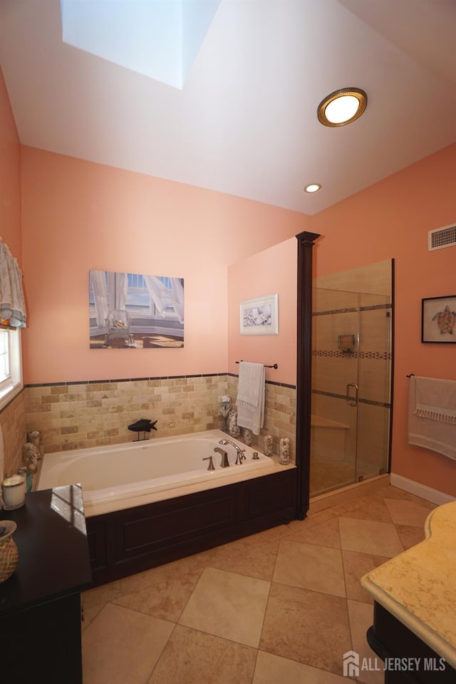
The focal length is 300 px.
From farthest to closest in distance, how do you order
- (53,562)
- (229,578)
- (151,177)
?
(151,177) → (229,578) → (53,562)

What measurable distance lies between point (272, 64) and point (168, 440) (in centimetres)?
294

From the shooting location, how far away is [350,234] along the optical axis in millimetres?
3330

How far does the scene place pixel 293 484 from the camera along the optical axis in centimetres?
246

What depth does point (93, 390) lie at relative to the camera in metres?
2.70

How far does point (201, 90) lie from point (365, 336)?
8.46 feet

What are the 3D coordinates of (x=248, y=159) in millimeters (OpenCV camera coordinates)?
(183, -1637, 2697)

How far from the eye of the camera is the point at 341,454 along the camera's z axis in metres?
3.29

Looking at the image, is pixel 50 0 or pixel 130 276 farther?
pixel 130 276

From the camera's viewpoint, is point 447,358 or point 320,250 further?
point 320,250

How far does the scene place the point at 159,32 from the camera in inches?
70.1

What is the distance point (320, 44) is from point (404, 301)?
2097mm

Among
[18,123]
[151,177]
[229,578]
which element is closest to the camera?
[229,578]

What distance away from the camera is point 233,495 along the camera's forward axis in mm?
2229

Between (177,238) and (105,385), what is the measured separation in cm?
160

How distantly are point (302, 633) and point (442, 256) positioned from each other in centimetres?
283

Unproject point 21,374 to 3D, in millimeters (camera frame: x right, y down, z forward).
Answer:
(-1595, 250, 2312)

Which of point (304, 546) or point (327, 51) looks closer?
point (327, 51)

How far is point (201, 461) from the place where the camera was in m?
2.88

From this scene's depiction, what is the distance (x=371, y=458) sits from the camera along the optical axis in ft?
10.3

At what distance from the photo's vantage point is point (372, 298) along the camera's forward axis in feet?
10.1

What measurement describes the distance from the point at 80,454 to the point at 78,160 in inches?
99.8

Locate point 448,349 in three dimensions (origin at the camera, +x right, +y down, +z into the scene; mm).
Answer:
(1849, 63, 2516)
